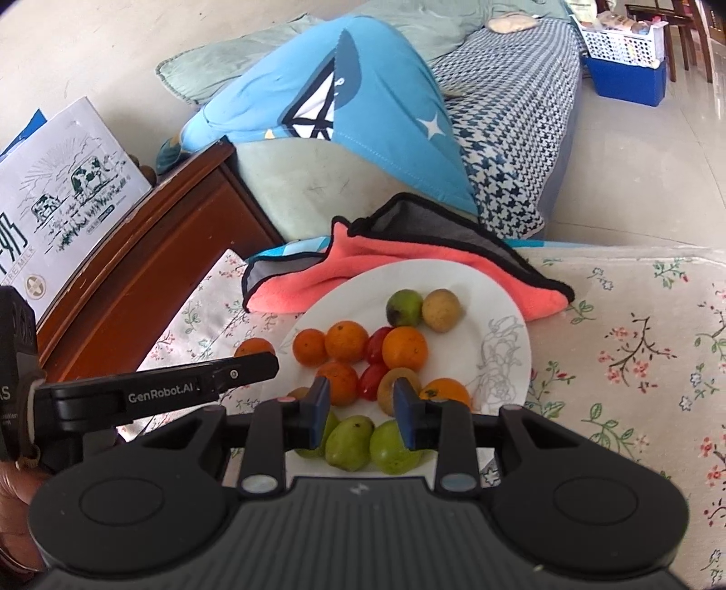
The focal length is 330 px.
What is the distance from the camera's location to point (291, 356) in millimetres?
283

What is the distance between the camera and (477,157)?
1.052ft

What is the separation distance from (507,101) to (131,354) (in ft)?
2.193

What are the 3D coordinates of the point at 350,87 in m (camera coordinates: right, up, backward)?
(-0.006, 0.190, -0.250)

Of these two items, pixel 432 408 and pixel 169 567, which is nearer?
pixel 169 567

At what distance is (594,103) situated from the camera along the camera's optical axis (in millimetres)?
1006

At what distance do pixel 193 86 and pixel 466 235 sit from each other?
0.697 m

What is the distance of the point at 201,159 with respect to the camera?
1.275ft

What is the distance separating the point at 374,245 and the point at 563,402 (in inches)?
7.91

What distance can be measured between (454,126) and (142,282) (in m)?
0.424

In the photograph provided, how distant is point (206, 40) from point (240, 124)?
0.628 meters

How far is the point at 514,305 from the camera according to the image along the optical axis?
20.5 centimetres

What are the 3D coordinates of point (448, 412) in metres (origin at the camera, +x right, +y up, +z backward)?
(0.025, -0.030, -0.088)

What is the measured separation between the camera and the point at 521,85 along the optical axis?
48.6 centimetres

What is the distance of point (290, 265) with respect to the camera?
1.263 feet

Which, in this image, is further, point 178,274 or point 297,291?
point 178,274

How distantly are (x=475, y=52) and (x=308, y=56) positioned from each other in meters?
0.836

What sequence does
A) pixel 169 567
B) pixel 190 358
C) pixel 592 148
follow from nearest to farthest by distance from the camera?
pixel 169 567 < pixel 190 358 < pixel 592 148

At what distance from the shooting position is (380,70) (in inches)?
9.04

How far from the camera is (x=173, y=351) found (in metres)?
0.380

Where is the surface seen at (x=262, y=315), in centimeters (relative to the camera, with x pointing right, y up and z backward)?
(-11.1, -1.1, -38.1)

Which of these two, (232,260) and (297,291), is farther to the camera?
(232,260)

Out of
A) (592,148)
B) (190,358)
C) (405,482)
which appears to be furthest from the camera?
(592,148)
